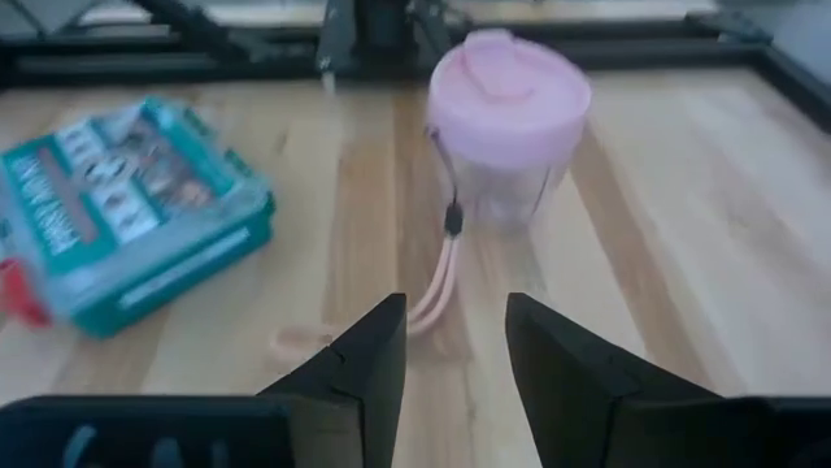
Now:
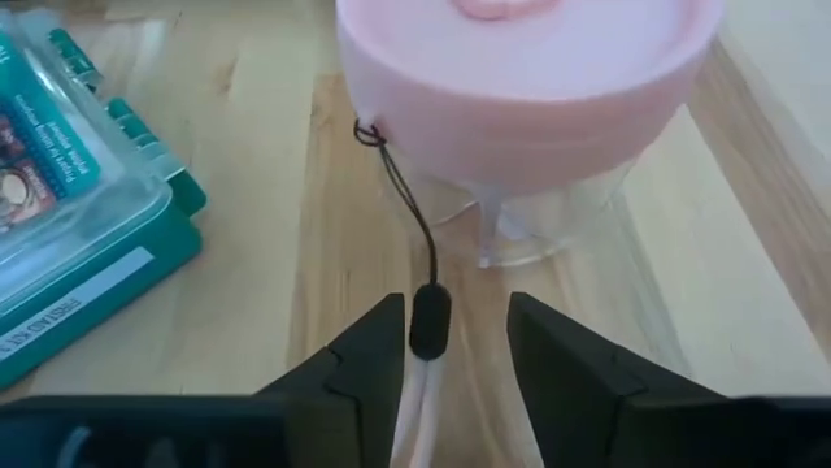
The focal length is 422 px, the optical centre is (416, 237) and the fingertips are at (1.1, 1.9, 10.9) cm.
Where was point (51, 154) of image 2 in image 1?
[210, 173]
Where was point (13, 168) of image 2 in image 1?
[189, 180]
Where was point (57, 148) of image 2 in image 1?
[211, 171]
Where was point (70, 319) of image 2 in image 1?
[198, 267]
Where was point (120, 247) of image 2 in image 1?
[236, 225]
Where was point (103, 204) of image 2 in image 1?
[231, 202]
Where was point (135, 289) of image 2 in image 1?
[236, 254]
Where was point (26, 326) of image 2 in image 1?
[171, 271]
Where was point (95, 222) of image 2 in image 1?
[228, 210]
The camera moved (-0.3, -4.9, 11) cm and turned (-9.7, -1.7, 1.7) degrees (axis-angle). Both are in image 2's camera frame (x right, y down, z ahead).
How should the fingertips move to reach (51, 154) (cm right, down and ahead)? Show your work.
Match in image 1: (210, 173)
Lens distortion: small
Without the rotation = (210, 173) rotated by (9.7, 1.7, -1.7) degrees = (215, 105)
Parallax in x = 215 - 51 = 164 px
Pixels from centre = 215 - 416 = -201 px
Depth = (focal length * move right - pixels from centre * move ahead) / parallax = (422 * (-0.3) - (-201) * 11) / 164 = (-126.6 - (-2211)) / 164 = 2084.4 / 164 = 12.7 cm
Right of the camera ~ -11.2 cm
Down from the camera ~ -2.5 cm
Offset = (right, down, depth) - fingertips = (-11.2, -2.5, 12.7) - (1.1, 1.9, 10.9) = (-12.3, -4.4, 1.8) cm
Would closing now pinch that exact spot? no
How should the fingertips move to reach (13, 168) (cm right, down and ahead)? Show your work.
Match in image 1: (189, 180)
Lens distortion: small
Without the rotation = (189, 180) rotated by (9.7, 1.7, -1.7) degrees = (194, 113)
Parallax in x = 194 - 13 = 181 px
Pixels from centre = 194 - 416 = -222 px
Depth = (focal length * move right - pixels from centre * move ahead) / parallax = (422 * (-0.3) - (-222) * 11) / 181 = (-126.6 - (-2442)) / 181 = 2315.4 / 181 = 12.8 cm
Right of the camera ~ -12.4 cm
Down from the camera ~ -2.1 cm
Offset = (right, down, depth) - fingertips = (-12.4, -2.1, 12.8) - (1.1, 1.9, 10.9) = (-13.5, -4.0, 1.9) cm
Would closing now pinch that exact spot? no
